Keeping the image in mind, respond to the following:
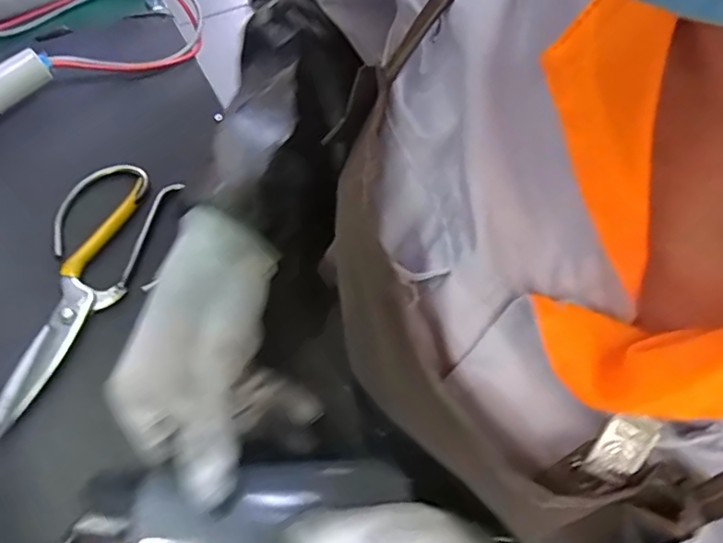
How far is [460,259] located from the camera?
19.7 centimetres

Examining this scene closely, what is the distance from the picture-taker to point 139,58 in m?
0.47

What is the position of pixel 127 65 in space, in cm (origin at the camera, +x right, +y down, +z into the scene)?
(-19.8, -17.4, 46.0)

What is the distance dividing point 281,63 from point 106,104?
0.22m

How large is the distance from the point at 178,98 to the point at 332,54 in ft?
0.61

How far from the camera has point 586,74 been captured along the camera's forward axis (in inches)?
6.35

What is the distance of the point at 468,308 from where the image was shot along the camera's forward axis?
20.3 cm

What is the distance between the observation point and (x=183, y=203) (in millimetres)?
413

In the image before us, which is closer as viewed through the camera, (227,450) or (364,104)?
(364,104)

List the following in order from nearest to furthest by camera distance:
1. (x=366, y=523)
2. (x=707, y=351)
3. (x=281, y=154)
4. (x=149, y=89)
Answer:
(x=707, y=351) → (x=366, y=523) → (x=281, y=154) → (x=149, y=89)

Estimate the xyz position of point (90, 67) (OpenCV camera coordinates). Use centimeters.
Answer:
(-22.4, -16.9, 44.6)

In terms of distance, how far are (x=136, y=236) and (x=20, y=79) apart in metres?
0.16

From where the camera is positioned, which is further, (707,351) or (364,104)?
(364,104)

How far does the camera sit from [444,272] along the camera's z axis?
0.20 meters

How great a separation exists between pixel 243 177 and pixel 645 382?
202 millimetres

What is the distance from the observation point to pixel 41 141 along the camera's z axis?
1.378ft

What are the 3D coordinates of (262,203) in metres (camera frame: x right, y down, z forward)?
(-0.052, -0.036, 0.293)

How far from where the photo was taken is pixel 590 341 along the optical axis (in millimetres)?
177

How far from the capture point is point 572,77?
0.541ft

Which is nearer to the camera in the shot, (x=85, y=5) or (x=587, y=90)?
(x=587, y=90)

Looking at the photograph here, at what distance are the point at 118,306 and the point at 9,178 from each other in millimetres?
141

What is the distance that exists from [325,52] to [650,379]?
0.26 metres

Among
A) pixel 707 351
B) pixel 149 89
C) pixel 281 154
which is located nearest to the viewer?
pixel 707 351
